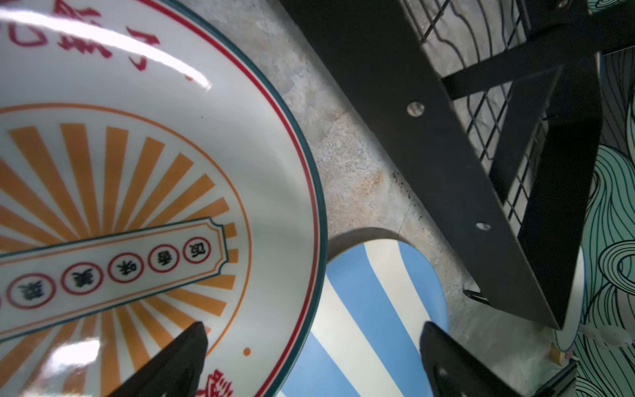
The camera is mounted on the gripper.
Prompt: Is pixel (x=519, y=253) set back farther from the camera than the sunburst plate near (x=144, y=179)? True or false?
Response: True.

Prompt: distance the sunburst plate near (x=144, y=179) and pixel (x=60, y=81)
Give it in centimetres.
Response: 4.2

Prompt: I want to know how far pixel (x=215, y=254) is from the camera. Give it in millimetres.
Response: 117

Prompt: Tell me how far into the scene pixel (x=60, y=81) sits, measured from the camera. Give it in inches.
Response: 3.3

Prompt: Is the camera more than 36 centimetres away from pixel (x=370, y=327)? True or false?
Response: False.

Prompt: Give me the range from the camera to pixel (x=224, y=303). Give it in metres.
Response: 0.120

